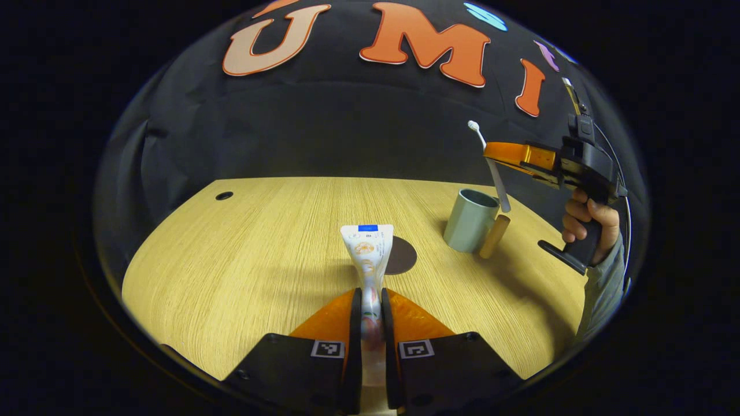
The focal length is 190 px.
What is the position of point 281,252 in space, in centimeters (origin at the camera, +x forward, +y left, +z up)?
(26.8, 14.1, -7.2)

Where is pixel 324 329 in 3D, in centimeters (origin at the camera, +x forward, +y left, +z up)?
(8.1, 2.5, -7.3)

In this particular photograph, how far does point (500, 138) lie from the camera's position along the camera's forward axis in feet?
1.702

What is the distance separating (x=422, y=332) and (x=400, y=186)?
1.654 ft

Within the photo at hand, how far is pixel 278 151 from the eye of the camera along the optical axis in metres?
0.494

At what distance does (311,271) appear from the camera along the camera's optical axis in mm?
243

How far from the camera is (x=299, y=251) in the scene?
27.6cm

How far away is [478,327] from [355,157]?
56.6cm

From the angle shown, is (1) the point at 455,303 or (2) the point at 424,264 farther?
(2) the point at 424,264

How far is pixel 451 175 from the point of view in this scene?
2.055ft

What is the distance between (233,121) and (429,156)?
655 millimetres

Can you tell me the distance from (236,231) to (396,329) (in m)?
0.350

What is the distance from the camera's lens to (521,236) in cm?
35.7

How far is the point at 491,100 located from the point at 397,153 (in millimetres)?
415

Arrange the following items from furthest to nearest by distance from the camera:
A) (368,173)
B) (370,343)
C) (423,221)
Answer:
(368,173)
(423,221)
(370,343)

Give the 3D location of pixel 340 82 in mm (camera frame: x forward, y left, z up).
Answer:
(371, 78, 394)

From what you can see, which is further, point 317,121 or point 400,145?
point 400,145

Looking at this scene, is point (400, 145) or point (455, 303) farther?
point (400, 145)

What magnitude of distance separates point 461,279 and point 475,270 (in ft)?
0.133

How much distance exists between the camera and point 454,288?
0.230 meters

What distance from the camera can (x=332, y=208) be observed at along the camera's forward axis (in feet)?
1.333

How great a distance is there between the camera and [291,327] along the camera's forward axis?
15.9cm

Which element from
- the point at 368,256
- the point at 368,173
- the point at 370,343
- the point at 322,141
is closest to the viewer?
the point at 370,343
